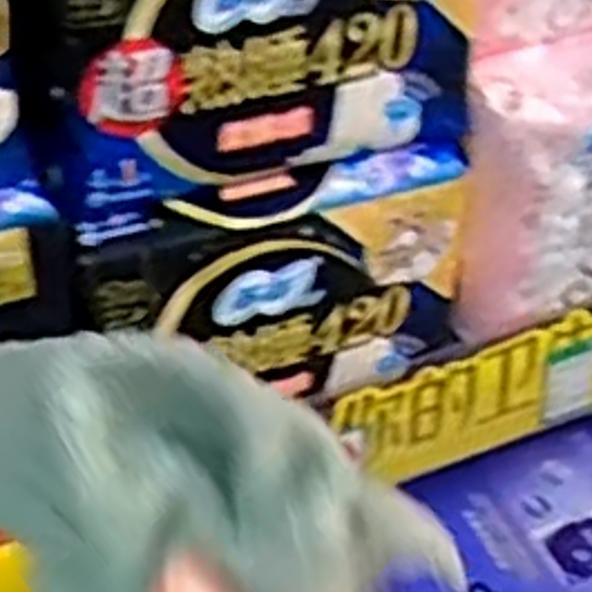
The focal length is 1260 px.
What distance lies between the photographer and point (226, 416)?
0.223m

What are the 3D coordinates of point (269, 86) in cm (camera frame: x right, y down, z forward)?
(-0.8, -6.4, 38.4)

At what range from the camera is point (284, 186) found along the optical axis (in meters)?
0.413

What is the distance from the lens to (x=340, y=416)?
0.451 m

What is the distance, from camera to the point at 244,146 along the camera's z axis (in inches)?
15.49

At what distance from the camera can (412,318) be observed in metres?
0.451

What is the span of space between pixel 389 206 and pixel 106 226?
9.2cm

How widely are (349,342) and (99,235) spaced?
0.101 m

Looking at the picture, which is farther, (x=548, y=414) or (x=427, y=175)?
(x=548, y=414)

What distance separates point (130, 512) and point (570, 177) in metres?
0.277

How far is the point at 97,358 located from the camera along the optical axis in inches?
8.89

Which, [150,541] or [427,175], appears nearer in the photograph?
[150,541]

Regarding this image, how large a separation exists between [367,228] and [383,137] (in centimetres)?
3.1

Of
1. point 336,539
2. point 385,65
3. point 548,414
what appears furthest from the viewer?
point 548,414

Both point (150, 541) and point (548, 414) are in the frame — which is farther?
point (548, 414)

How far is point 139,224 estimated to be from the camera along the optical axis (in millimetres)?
395

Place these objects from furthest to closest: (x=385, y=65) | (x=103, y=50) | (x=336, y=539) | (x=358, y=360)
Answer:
(x=358, y=360) → (x=385, y=65) → (x=103, y=50) → (x=336, y=539)

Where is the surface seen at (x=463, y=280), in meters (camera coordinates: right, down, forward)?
(0.063, -0.006, 0.474)

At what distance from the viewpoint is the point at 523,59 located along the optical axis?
0.449 metres

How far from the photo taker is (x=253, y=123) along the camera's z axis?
1.285 feet

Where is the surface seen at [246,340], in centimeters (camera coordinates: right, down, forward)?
(-1.6, 1.5, 42.3)

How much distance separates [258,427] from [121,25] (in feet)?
0.569
